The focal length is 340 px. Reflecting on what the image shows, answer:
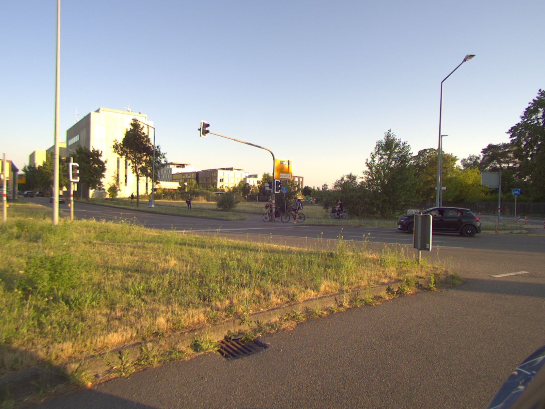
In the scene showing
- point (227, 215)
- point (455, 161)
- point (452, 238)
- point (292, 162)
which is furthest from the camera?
point (455, 161)

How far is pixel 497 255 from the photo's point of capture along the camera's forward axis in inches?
417

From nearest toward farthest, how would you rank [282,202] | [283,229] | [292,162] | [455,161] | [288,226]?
[283,229] < [288,226] < [292,162] < [282,202] < [455,161]

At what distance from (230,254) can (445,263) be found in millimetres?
5337

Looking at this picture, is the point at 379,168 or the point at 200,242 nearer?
the point at 200,242

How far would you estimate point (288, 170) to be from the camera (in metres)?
26.1

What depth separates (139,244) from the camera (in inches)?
352

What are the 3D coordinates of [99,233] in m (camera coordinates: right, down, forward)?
(-5.48, 0.89, 10.43)

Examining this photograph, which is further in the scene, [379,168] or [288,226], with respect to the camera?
[379,168]

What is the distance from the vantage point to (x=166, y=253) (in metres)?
7.54

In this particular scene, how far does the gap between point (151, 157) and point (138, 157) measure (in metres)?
1.95

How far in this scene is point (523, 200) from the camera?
5429cm

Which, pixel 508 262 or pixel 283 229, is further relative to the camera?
pixel 283 229

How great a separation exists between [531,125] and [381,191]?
43.4m

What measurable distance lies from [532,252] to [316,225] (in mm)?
11966

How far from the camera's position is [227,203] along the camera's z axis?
39.4 metres

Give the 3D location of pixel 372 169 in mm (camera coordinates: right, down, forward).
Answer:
(8898, -2983, 30668)

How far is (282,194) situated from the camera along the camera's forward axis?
33102mm

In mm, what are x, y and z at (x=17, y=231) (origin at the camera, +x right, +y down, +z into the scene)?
(-7626, 773, 9725)

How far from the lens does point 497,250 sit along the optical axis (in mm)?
11897

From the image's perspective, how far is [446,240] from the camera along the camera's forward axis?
14.9 meters

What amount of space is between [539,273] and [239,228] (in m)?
12.8

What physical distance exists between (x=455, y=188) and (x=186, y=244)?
238 ft
